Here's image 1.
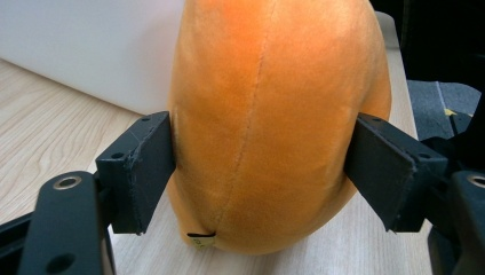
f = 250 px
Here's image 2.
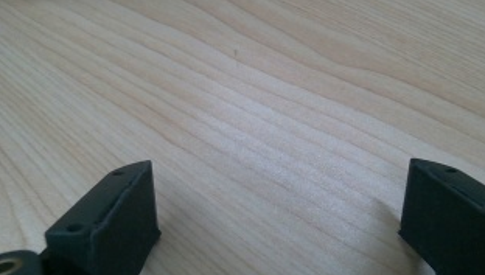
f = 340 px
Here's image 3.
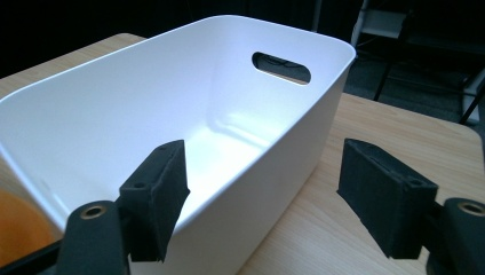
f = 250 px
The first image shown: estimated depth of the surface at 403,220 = 76 millimeters
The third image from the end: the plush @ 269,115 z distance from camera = 82 millimeters
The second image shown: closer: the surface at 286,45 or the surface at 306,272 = The surface at 306,272
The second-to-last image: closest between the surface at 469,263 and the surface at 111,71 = The surface at 469,263
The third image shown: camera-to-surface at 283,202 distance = 238 millimeters
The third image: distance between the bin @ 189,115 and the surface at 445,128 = 381 millimeters
